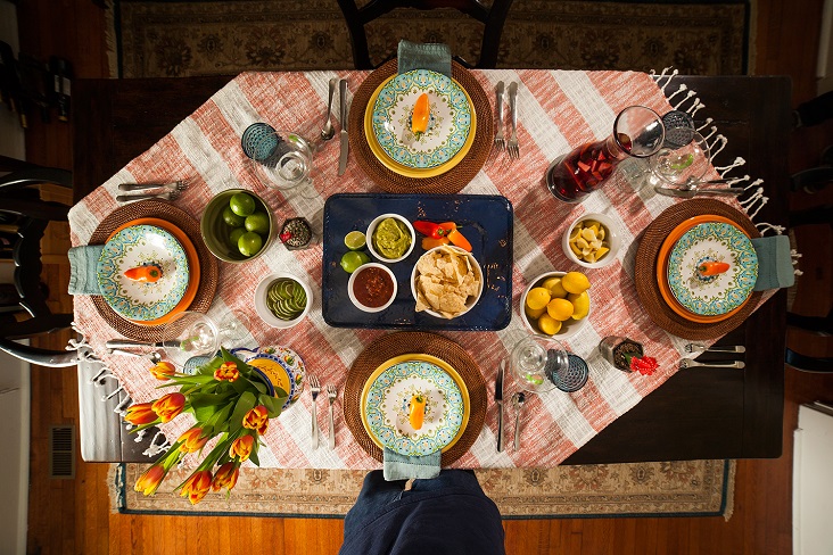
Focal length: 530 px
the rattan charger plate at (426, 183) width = 1.2 feet
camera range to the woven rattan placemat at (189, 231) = 4.5 feet
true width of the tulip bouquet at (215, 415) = 1.1 feet
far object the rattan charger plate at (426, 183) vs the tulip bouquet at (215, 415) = the rattan charger plate
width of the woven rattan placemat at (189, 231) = 1.2 feet
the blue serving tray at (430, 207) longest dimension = 1.5 feet
